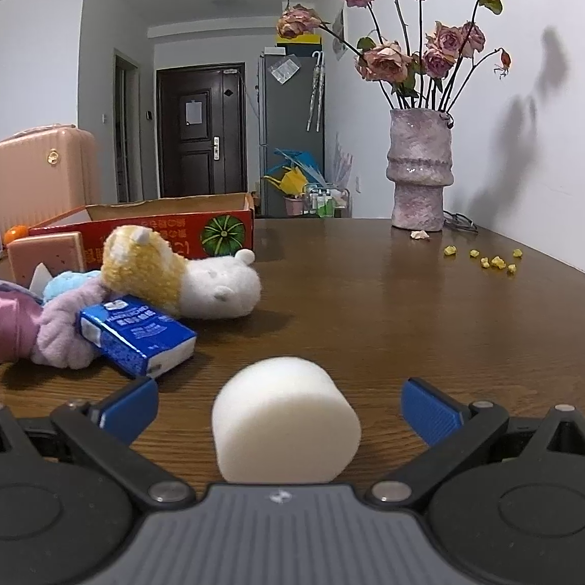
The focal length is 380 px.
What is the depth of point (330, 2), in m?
2.245
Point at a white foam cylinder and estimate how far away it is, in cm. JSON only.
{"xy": [286, 424], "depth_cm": 13.5}
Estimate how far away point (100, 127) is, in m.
2.845
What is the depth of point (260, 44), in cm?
407.6
